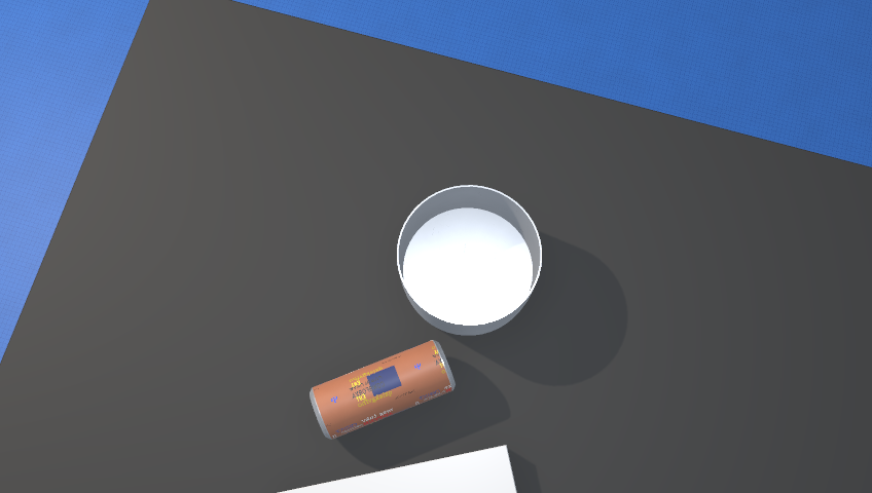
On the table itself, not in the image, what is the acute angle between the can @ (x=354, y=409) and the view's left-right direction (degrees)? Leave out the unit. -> 22
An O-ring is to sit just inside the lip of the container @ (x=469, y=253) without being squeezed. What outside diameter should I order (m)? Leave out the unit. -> 0.136
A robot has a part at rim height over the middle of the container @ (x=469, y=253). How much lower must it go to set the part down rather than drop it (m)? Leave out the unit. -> 0.063
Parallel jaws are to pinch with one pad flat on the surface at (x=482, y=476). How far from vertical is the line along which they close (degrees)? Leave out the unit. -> 0
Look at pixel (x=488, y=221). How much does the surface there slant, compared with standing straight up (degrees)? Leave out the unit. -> 90
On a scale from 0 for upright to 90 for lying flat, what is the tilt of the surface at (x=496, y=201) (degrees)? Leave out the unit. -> 1
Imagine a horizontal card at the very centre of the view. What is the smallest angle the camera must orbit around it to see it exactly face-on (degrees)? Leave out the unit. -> 15
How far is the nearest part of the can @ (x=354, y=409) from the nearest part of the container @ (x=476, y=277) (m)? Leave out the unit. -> 0.015
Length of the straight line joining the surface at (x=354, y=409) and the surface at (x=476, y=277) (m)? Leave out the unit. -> 0.187
